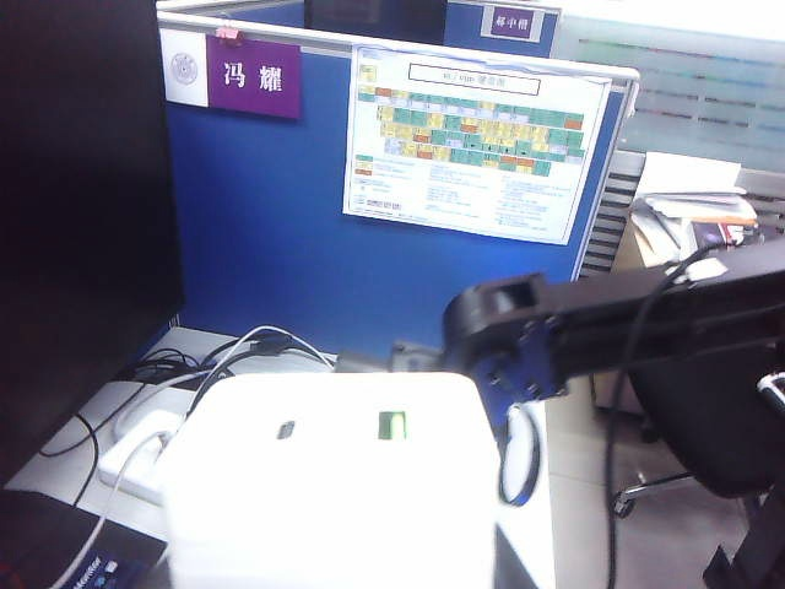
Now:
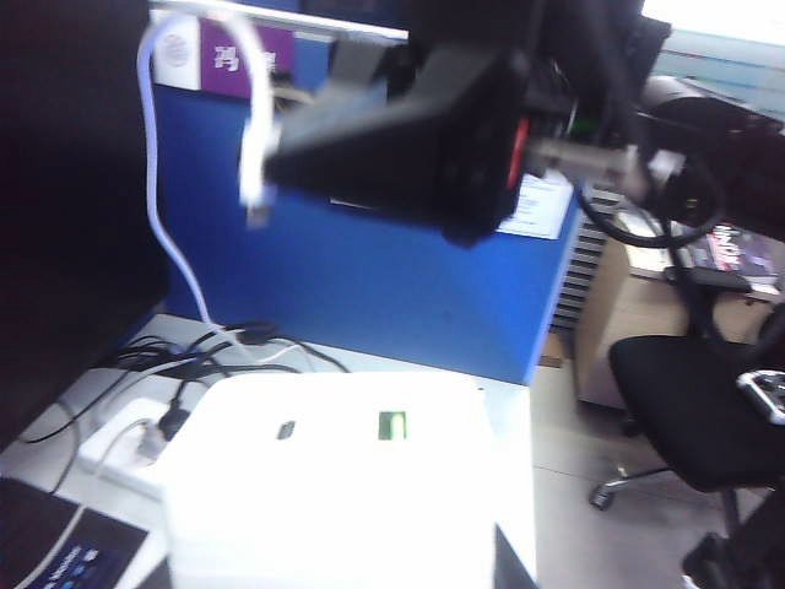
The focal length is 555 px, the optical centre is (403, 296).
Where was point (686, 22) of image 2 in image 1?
[693, 24]
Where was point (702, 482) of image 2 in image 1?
[723, 488]
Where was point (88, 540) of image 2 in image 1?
[108, 550]
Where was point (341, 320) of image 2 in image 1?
[354, 330]
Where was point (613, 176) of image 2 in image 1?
moved
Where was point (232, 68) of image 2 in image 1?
[240, 83]
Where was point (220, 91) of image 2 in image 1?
[229, 107]
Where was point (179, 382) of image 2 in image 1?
[195, 394]
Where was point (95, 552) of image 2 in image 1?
[115, 563]
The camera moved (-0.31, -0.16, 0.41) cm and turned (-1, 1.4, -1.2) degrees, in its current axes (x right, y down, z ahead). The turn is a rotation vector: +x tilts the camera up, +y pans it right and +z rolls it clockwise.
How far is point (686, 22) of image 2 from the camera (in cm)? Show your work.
In image 1: (693, 24)
Lens distortion: small
Without the rotation = (693, 24) rotated by (1, -1.4, 1.2) degrees = (684, 21)
Disparity in x = 684 - 686 = -2 px, too small to triangulate
Estimated depth: about 161.1 cm
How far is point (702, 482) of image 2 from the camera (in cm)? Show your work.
In image 1: (723, 488)
Lens distortion: small
Without the rotation = (723, 488) rotated by (1, -1.4, 1.2) degrees = (699, 481)
Disparity in x = 699 - 702 = -3 px, too small to triangulate
Estimated depth: about 120.1 cm
